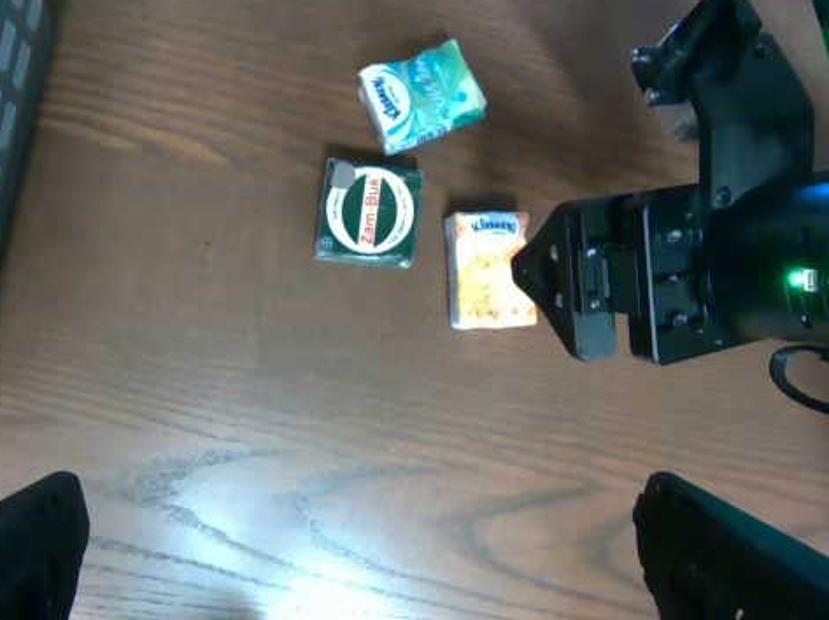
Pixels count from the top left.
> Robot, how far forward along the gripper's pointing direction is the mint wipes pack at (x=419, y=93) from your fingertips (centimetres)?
30.9
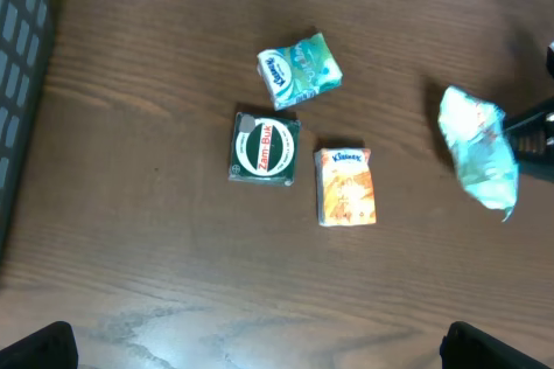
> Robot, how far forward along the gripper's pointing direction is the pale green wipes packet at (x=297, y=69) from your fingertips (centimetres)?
30.9
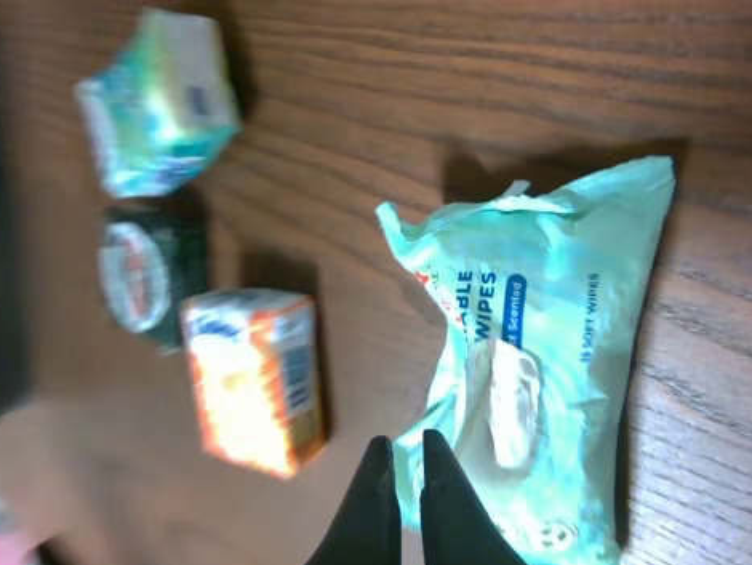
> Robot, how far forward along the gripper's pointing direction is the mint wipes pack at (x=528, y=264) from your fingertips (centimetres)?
4.4
